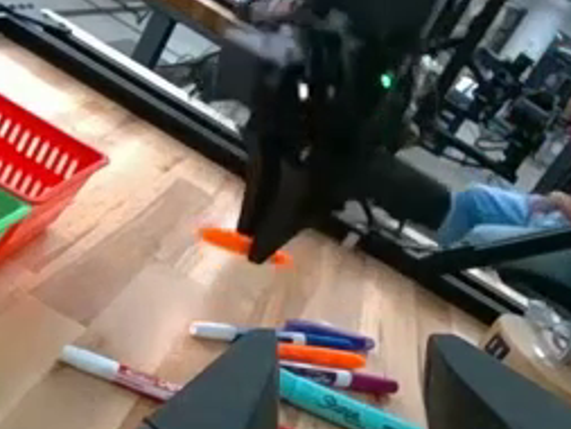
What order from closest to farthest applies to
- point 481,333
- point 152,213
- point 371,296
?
point 152,213 → point 371,296 → point 481,333

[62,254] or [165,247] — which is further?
[165,247]

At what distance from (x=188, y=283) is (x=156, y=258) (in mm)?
31

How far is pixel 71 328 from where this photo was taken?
399 millimetres

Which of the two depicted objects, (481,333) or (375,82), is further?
(481,333)

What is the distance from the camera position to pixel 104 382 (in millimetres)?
374

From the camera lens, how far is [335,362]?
0.507 m

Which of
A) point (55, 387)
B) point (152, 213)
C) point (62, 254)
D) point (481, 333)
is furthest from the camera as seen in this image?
point (481, 333)

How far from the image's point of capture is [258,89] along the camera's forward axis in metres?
0.392

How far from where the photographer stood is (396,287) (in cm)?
72.8

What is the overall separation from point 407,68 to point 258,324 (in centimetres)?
20.9

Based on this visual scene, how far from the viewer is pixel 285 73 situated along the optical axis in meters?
0.380

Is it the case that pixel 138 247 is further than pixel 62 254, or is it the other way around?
pixel 138 247

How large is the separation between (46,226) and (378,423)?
0.239 metres

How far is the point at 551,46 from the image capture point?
4.021m

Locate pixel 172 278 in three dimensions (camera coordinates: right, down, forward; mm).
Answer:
(-78, 45, 508)

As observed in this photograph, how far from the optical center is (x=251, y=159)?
0.456 m

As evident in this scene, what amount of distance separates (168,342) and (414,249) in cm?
41.2

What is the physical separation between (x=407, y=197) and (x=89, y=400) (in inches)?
7.64

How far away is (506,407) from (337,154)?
34.9 centimetres

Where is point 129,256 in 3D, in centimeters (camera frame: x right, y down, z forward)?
(-10.6, 2.9, 50.1)

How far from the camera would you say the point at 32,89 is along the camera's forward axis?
2.223 feet

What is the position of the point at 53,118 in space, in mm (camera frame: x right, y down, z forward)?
(-203, -83, 644)
